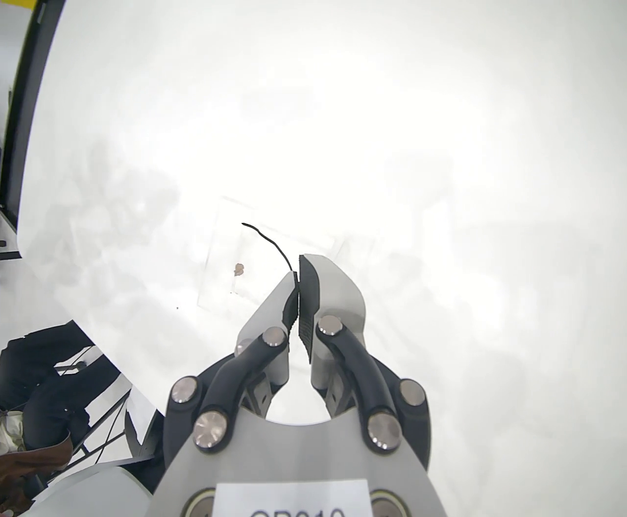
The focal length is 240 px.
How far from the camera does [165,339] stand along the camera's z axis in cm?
27.9

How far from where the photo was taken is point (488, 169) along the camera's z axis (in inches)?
5.94

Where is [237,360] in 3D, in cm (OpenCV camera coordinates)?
(-2.1, 3.2, 7.9)

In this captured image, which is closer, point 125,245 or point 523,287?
point 523,287

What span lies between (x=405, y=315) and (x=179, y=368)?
256 millimetres

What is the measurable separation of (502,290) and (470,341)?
4.5 cm

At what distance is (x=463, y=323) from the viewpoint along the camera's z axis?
172 mm

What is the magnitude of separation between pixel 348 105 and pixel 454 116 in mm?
77

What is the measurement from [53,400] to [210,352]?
91.2 centimetres

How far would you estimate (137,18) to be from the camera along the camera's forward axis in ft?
0.753

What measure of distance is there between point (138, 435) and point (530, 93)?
1138mm

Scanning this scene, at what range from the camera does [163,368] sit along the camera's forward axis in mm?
289

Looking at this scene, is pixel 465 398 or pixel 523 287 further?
pixel 465 398

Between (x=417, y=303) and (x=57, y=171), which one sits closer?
(x=417, y=303)

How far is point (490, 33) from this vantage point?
13.5cm

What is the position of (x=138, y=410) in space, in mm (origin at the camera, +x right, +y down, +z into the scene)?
(-482, 437, 705)

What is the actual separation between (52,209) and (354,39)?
42.8 cm

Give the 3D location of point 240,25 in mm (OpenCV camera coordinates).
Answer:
(-53, -216, 196)

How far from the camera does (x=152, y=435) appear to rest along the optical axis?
26.31 inches

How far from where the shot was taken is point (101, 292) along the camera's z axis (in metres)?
0.305

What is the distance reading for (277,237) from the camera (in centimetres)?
21.3

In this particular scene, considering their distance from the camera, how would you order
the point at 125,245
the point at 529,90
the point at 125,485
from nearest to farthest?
the point at 529,90, the point at 125,245, the point at 125,485

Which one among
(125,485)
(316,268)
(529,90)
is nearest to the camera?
(316,268)
